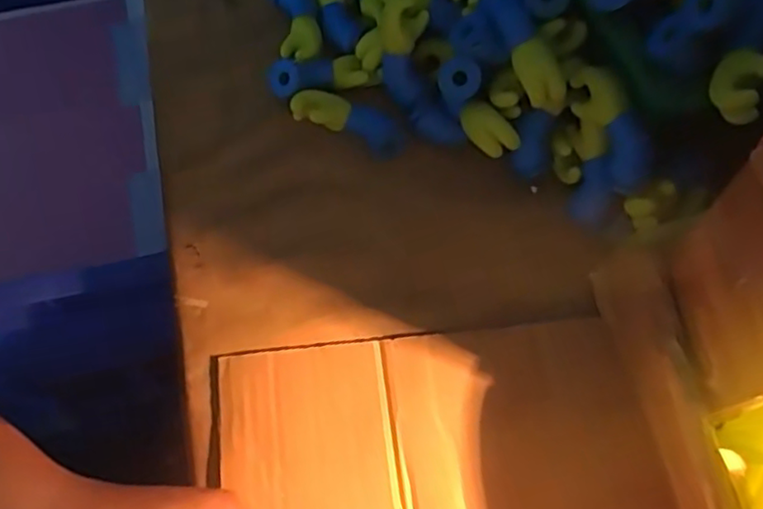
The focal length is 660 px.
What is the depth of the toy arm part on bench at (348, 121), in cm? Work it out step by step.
Edge pixels: (292, 96), (403, 142)
Physical size ≈ 7.0 cm
Apparent size = √((403 - 292)² + (142 - 96)²) = 120 px
Depth = focal length × physical size / apparent size = 660 × 7.0 / 120 = 38.5 cm
